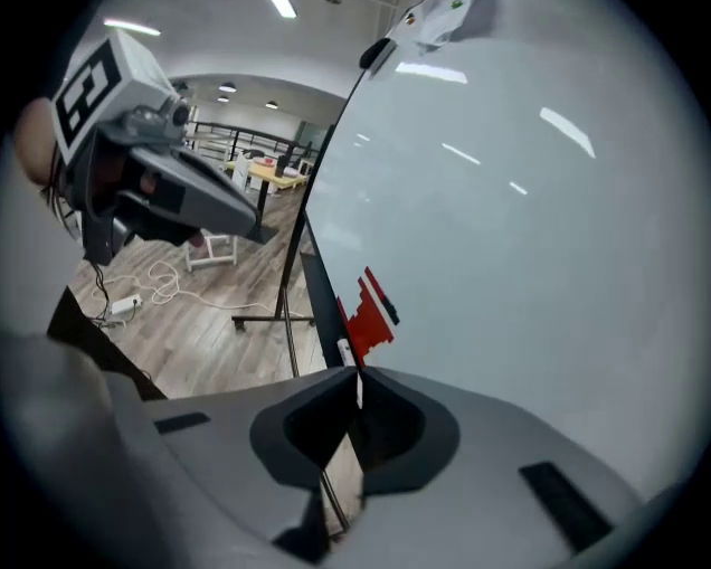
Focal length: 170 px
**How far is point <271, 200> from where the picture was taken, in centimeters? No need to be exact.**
263 cm.

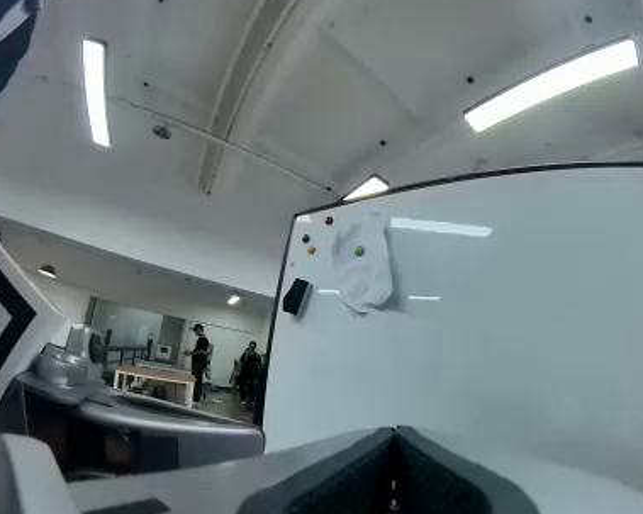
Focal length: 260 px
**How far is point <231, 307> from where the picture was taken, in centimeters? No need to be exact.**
512 cm.

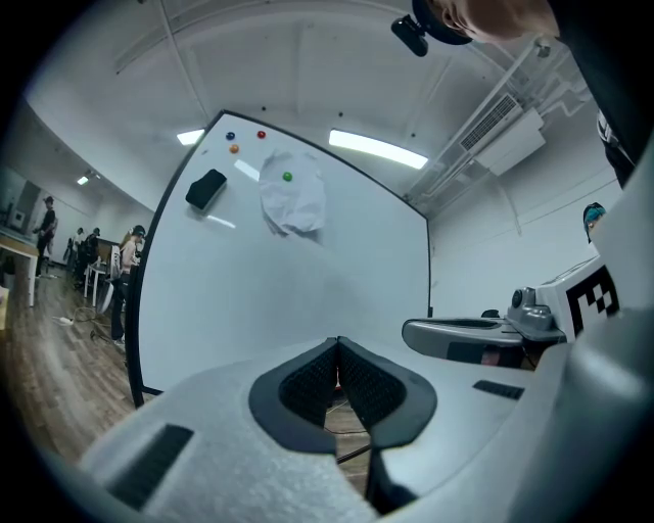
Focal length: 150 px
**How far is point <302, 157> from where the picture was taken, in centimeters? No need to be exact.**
48 cm.

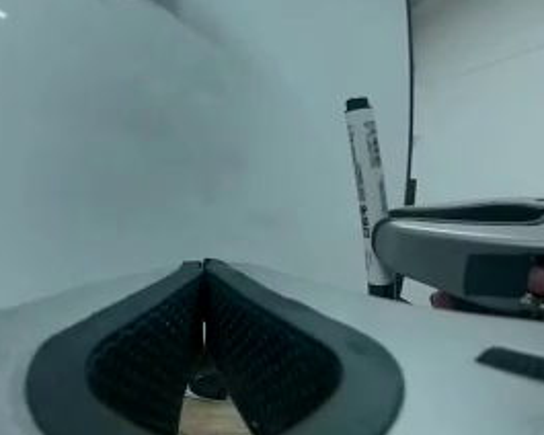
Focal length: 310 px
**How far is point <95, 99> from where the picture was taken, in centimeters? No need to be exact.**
30 cm.

